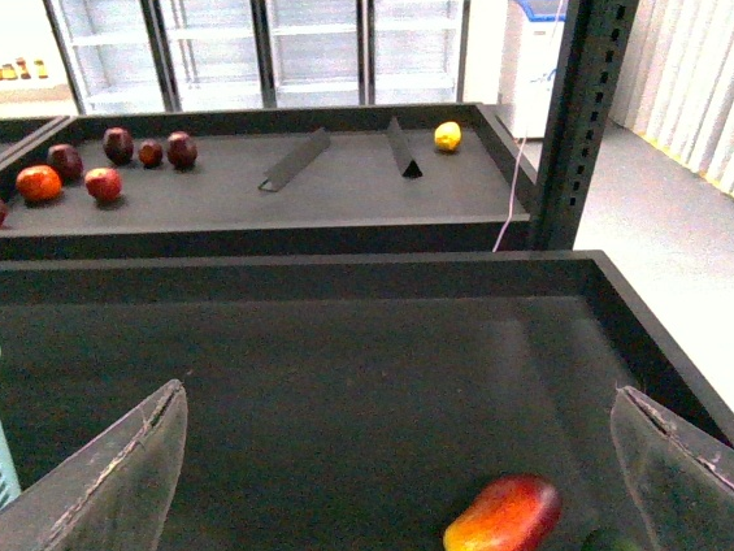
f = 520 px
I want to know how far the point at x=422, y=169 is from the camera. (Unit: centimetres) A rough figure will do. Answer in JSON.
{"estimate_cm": 128}
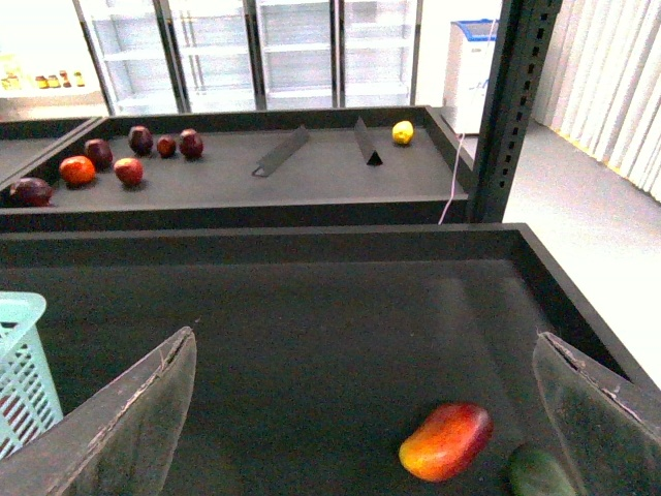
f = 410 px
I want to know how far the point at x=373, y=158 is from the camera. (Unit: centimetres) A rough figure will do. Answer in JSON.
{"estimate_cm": 125}
